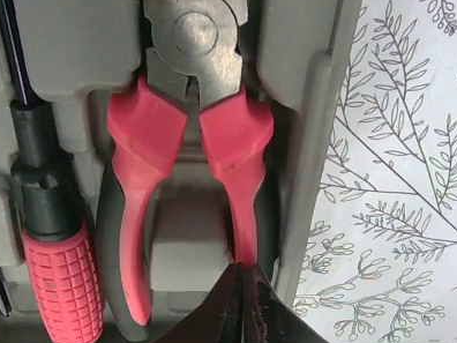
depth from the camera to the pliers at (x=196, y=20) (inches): 4
